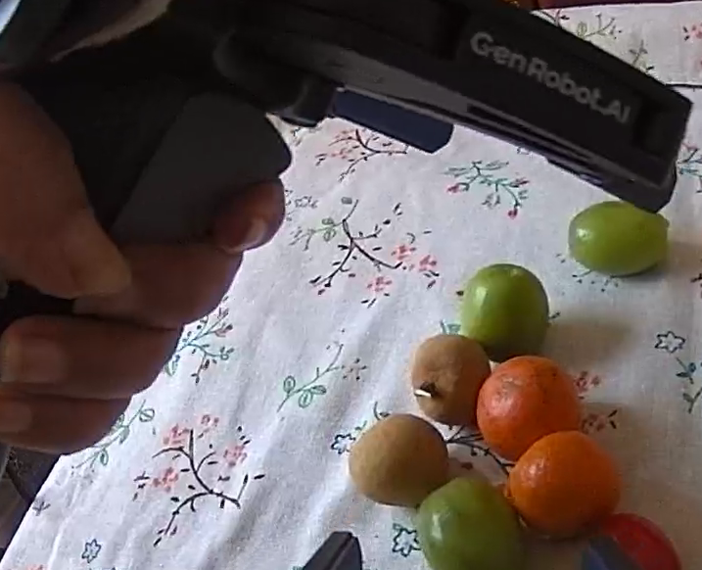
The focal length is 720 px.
- How far back from the lens is point <453, 260>?
Options: 7.4 cm | 15.0 cm | 30.4 cm | 3.6 cm
- 30.4 cm
- Given point <701, 551> and point <26, 46>, return the one farther from the camera.
Options: point <26, 46> | point <701, 551>
- point <701, 551>
- How distant is point <86, 400> from point <26, 46>?
Options: 7.9 cm | 5.4 cm
- 7.9 cm
- Between point <86, 400> and point <436, 372>, which is nearer the lens?
Options: point <436, 372> | point <86, 400>
- point <86, 400>
- Estimate, in the real 3D scene, the distance from point <90, 499> to point <701, 551>.
Options: 40.3 cm | 13.3 cm | 23.2 cm
- 23.2 cm
- Which would the camera see as farther away: point <90, 499> or point <90, 213>?
Options: point <90, 213> | point <90, 499>
- point <90, 499>
